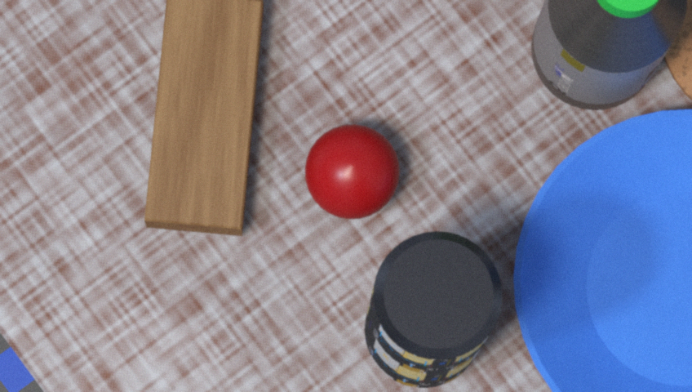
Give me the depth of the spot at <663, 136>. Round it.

1.3 m

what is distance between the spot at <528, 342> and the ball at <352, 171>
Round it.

0.1 m

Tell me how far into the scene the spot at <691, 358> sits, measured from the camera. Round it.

1.3 m

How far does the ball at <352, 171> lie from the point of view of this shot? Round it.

1.3 m

